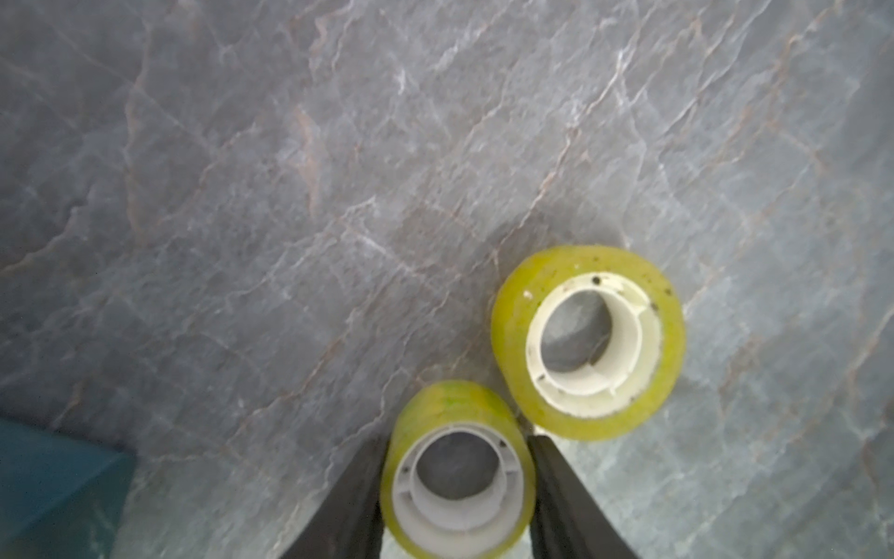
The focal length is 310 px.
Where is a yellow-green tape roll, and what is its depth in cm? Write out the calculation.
Position in the image: (473, 527)
Edge pixels: (383, 469), (533, 469)
Apparent span = 533 - 383 = 150 px
Physical span ≈ 3.8 cm
Distance = focal length × physical span / apparent span = 310 × 3.8 / 150 = 7.9 cm
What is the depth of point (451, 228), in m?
0.092
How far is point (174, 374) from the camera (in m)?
0.093
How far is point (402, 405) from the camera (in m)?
0.097
